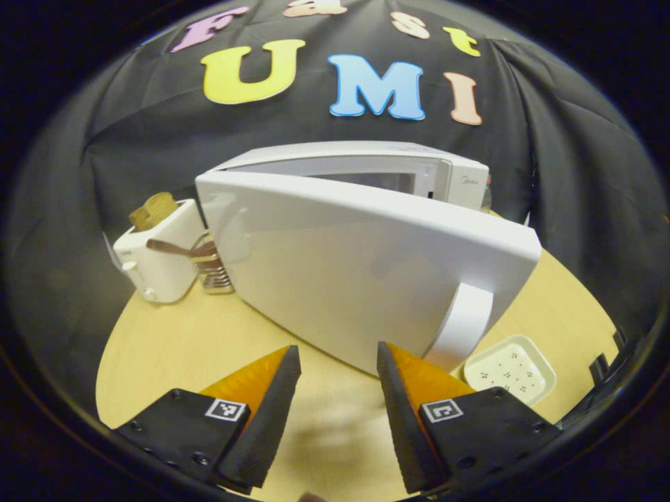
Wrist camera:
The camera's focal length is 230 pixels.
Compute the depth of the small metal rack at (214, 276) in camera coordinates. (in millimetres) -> Around 394 millimetres.
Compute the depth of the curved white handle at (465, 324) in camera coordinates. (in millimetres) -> Around 104 millimetres.
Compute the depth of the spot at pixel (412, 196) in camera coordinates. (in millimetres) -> Around 135 millimetres.
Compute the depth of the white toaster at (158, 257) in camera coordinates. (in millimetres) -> Around 328 millimetres.
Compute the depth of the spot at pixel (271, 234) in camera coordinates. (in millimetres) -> Around 209 millimetres.
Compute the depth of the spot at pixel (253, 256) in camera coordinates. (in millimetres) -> Around 256 millimetres.
